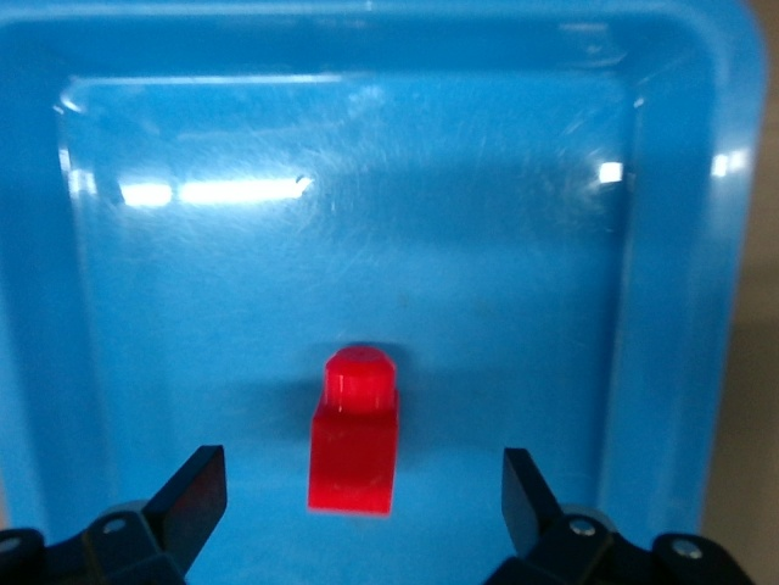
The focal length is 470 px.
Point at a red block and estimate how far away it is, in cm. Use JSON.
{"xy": [357, 429], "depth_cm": 16.5}
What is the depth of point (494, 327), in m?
0.190
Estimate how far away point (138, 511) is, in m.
0.115
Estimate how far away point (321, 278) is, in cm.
18.7
